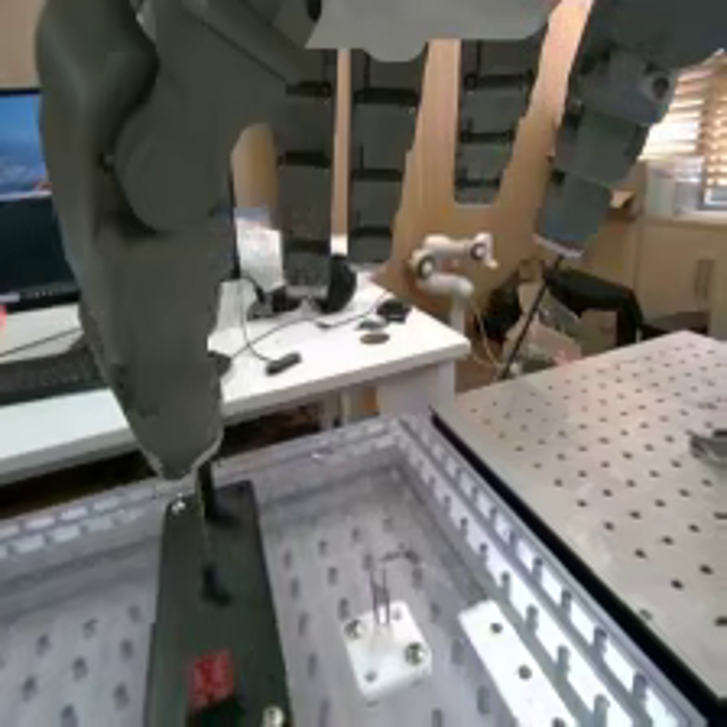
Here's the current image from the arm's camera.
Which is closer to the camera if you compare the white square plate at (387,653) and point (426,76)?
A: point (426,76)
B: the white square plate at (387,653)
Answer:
B
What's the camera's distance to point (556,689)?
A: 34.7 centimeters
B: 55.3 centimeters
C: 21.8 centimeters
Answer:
C
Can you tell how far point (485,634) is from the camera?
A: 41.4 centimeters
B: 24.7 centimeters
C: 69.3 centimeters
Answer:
B
